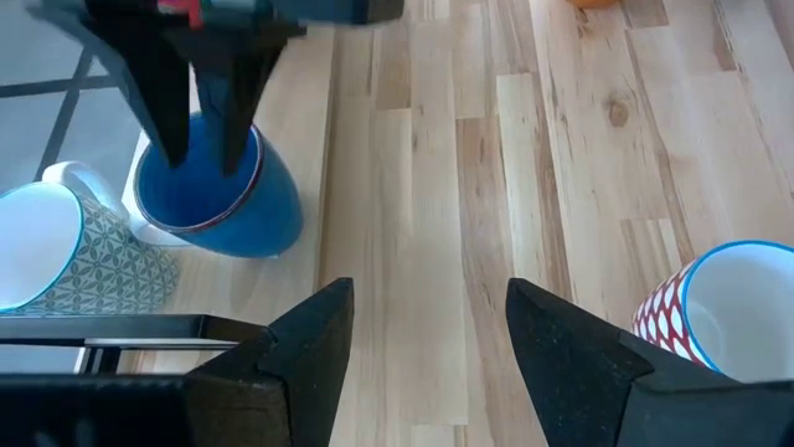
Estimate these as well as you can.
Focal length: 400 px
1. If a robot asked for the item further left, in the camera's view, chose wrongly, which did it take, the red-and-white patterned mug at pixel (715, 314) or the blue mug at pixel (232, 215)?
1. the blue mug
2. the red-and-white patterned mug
2.
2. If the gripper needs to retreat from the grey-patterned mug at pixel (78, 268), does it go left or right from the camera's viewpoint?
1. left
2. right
2.
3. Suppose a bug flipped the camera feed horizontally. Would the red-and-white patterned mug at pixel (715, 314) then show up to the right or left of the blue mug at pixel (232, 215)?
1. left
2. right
1.
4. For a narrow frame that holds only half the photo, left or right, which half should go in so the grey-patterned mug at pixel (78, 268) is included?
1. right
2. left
2.
